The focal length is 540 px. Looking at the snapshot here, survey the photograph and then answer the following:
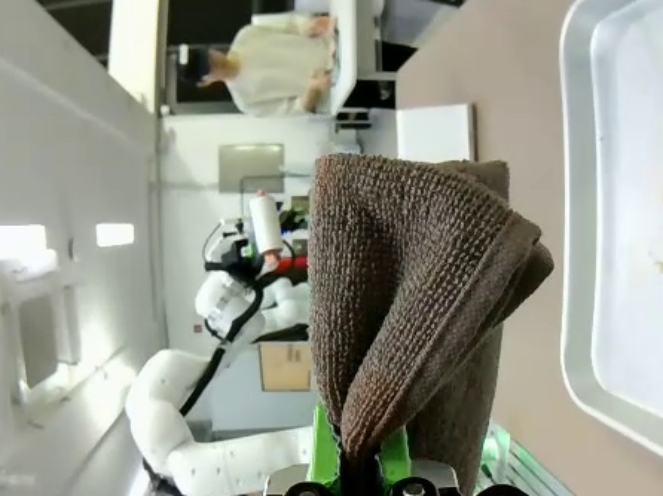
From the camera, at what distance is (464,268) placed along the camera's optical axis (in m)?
0.118

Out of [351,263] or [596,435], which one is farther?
[596,435]

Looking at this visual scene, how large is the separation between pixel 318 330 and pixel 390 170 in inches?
1.70

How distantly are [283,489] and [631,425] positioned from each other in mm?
353

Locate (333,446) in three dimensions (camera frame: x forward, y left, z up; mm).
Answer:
(120, -1, -46)

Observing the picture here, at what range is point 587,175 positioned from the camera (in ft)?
1.426

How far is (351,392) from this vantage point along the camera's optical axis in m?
0.123

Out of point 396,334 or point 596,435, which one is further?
point 596,435

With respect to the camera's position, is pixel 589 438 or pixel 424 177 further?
pixel 589 438

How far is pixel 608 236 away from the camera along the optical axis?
0.423m

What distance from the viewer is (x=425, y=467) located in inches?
4.25

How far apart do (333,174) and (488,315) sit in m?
0.051

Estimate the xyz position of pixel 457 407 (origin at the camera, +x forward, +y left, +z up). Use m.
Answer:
(0.144, -0.035, -0.044)

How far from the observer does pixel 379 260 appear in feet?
0.431

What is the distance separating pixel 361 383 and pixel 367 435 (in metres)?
0.012

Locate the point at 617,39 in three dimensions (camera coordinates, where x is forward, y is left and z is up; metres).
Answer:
(0.390, -0.240, 0.178)

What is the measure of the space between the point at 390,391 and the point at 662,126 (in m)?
0.353

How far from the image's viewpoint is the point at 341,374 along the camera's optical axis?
0.425 ft

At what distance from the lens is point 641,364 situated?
377mm

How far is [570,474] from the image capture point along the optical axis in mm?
473

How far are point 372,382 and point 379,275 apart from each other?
2.7 cm
